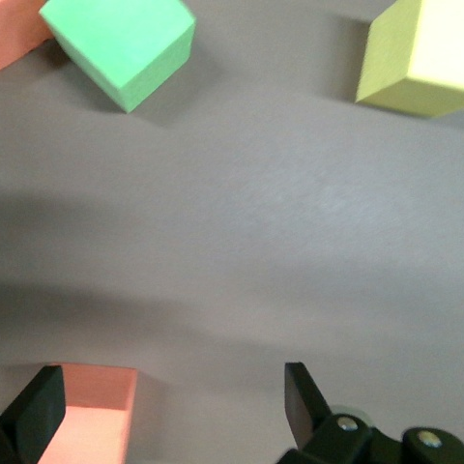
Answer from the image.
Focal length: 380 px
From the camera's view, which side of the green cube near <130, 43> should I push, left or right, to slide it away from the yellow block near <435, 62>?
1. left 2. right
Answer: 2
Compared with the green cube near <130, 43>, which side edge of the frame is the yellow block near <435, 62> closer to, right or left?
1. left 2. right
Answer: 2
